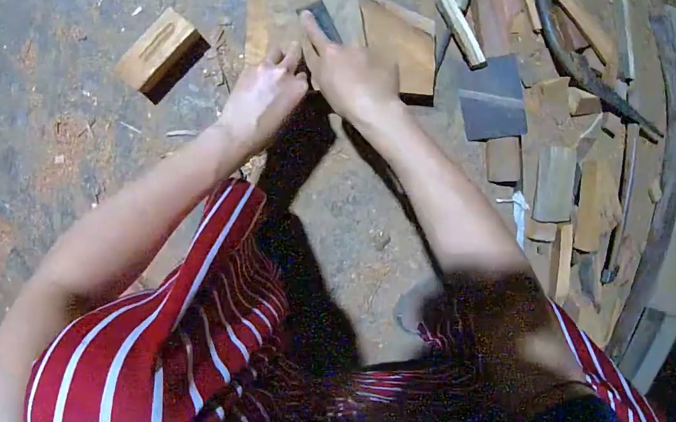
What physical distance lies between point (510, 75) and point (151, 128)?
1.726 feet

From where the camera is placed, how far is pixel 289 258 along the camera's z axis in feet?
1.772

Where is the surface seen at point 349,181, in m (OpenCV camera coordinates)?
(0.016, -0.041, 0.555)

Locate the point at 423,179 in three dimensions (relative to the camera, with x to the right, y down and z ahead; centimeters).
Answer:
(7.3, -2.5, 32.9)

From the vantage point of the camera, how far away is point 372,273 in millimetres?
584

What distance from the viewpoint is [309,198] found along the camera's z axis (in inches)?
21.52

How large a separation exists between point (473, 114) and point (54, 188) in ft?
2.104

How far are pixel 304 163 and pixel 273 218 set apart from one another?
0.087 metres

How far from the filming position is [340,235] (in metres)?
0.562

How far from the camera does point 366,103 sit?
0.358 m

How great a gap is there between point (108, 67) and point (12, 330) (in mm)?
411

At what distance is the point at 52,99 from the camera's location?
44.5 cm

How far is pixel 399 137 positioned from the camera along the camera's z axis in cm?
34.5

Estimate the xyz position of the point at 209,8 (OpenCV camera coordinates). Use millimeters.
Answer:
(-171, -279, 466)

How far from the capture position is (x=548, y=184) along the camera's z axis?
1.974 ft

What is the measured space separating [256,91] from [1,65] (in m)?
0.461

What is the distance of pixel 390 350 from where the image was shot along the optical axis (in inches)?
23.81
